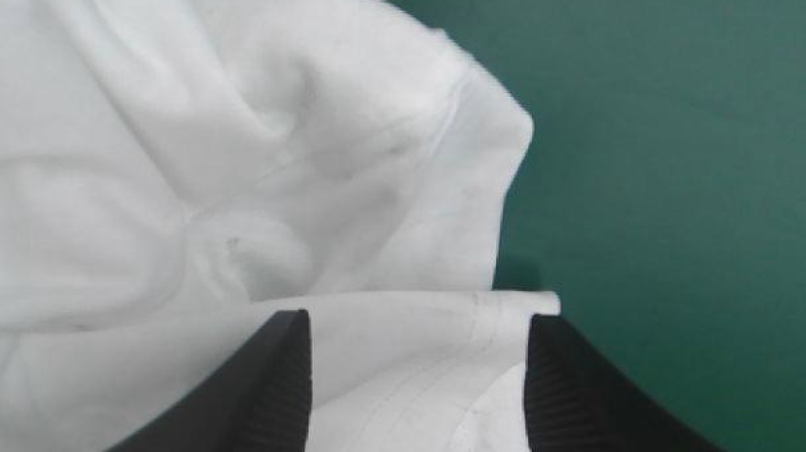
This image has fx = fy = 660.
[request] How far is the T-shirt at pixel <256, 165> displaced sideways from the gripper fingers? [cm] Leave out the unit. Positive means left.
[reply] 3.6
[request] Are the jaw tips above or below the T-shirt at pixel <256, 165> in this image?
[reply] below
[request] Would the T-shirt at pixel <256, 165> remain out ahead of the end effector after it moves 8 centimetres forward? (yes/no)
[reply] no
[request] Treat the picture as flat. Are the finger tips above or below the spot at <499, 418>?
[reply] above
